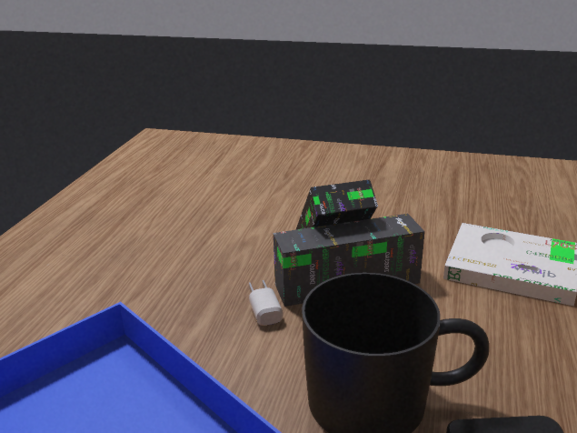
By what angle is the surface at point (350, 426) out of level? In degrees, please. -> 87
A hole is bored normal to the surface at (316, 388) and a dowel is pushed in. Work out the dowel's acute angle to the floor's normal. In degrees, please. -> 87
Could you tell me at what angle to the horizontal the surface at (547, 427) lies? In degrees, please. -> 0
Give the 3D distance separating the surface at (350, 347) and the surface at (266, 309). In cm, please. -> 8.2
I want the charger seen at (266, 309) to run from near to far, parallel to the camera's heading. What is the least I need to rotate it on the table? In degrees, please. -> 15
